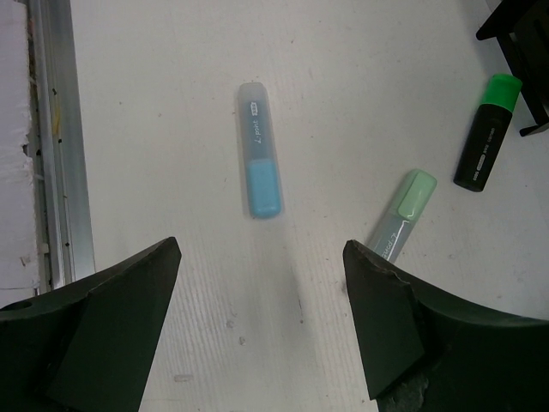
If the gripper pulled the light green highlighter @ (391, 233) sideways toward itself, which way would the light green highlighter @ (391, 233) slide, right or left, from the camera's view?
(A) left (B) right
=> A
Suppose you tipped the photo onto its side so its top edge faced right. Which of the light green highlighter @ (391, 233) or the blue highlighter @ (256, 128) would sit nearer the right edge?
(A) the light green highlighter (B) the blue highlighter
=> B
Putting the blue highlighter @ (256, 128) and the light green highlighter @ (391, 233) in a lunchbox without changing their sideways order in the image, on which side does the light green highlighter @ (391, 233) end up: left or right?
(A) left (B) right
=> B
